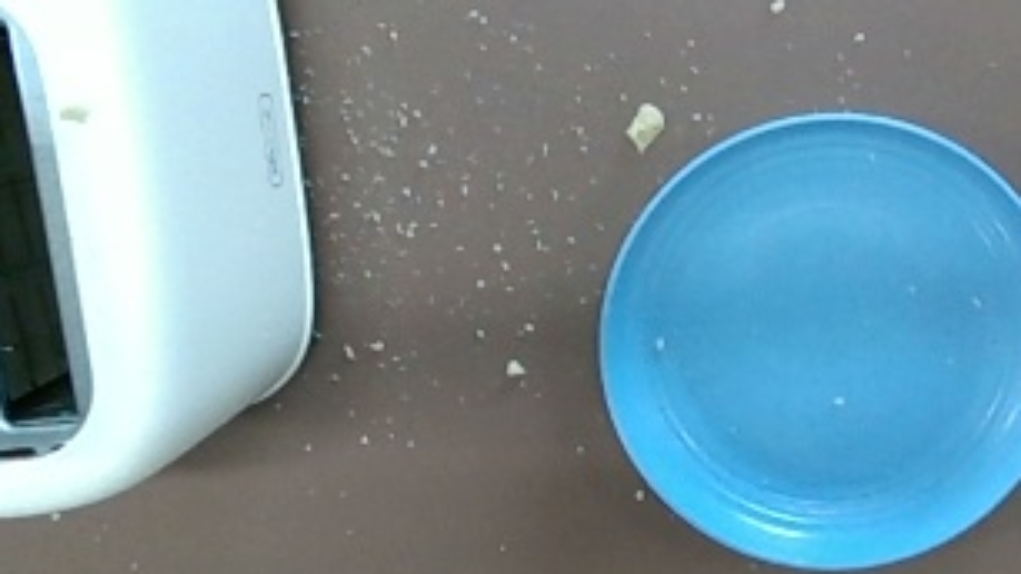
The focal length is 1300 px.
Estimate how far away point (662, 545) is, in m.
0.586
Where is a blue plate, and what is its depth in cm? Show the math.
Pixel: (832, 322)
Endpoints: (672, 505), (1000, 177)
Span in the image = sqrt((1000 - 672)^2 + (505 - 177)^2) = 464 px
Real span ≈ 19.7 cm
Distance = focal length * real span / span in the image = 1300 * 19.7 / 464 = 55.2 cm
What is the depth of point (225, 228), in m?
0.460
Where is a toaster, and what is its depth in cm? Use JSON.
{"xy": [61, 11], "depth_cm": 39.0}
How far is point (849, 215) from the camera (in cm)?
55.0
